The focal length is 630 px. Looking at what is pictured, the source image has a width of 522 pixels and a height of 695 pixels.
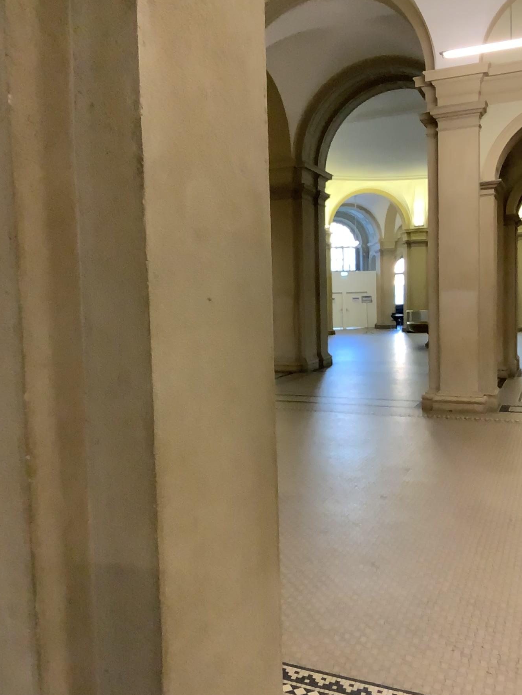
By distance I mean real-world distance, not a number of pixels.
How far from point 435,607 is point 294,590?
75 centimetres

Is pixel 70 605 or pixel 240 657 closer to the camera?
pixel 70 605

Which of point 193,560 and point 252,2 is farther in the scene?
point 252,2

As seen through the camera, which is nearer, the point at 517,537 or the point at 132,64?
the point at 132,64

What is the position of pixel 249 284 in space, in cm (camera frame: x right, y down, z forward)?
(-3, -18, 176)

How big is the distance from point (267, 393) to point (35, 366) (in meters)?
0.76

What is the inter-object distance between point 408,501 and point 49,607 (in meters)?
3.93

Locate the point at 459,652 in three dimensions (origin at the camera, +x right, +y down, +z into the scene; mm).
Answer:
(900, 1386, 2894)

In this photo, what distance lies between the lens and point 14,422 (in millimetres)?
1313

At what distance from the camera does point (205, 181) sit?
61.7 inches

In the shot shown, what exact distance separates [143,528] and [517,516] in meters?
3.88

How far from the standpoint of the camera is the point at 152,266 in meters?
1.36

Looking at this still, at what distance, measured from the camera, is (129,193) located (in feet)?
4.41

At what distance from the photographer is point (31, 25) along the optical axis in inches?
49.6

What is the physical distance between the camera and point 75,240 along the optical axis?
138 centimetres

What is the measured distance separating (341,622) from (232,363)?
2.01 metres

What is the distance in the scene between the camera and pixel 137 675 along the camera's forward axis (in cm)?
146

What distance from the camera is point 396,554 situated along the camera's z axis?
3.96 meters

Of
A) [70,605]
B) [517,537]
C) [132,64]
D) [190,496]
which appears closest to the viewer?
[132,64]

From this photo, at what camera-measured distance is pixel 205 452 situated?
5.20 ft

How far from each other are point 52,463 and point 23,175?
596mm

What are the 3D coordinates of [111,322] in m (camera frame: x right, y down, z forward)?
(-0.33, -0.05, 1.39)

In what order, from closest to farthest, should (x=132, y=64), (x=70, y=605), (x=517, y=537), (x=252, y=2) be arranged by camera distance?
1. (x=132, y=64)
2. (x=70, y=605)
3. (x=252, y=2)
4. (x=517, y=537)
